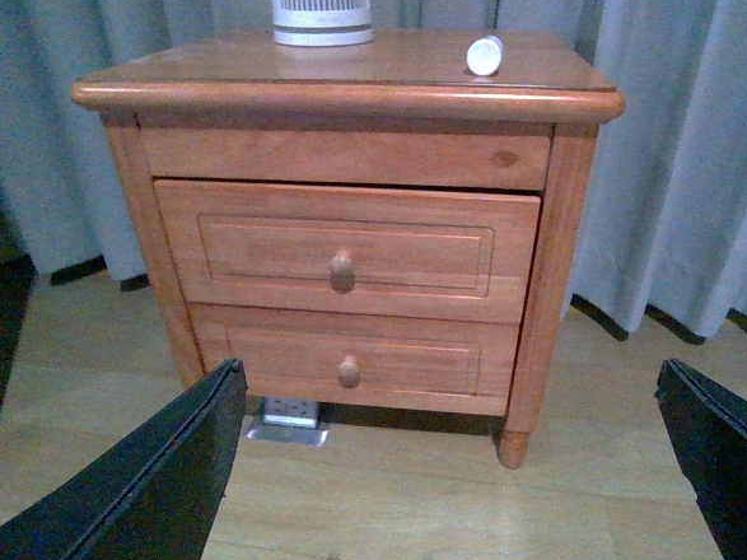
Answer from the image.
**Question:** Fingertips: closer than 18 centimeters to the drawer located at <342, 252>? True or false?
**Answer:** false

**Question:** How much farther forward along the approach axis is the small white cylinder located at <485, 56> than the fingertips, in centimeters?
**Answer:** 38.9 centimeters

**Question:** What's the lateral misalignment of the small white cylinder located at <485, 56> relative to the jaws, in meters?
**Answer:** right: 0.058 meters

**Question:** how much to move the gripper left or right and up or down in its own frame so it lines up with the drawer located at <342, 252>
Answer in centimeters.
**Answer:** left: 7.4 centimeters, down: 17.5 centimeters

